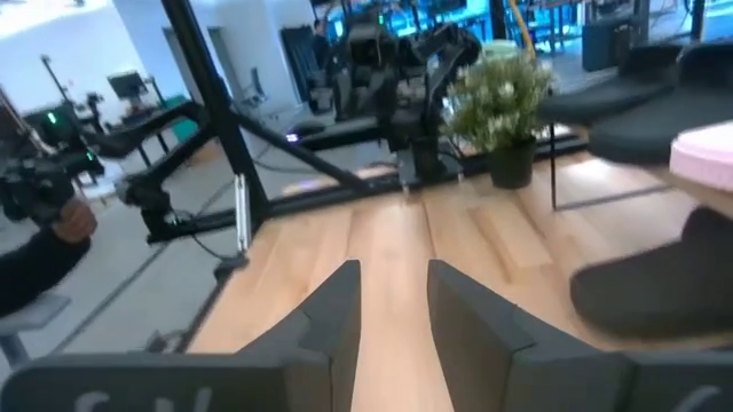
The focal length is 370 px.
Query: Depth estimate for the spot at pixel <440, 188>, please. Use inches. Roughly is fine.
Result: 28 inches.
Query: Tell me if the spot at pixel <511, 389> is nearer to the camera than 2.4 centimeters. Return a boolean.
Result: False
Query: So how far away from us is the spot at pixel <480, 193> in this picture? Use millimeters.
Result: 656 millimeters.
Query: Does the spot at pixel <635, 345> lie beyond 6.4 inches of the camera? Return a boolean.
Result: True
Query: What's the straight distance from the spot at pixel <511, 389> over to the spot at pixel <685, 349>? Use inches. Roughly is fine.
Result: 14 inches.
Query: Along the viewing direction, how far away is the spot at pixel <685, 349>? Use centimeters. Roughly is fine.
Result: 31 centimeters.
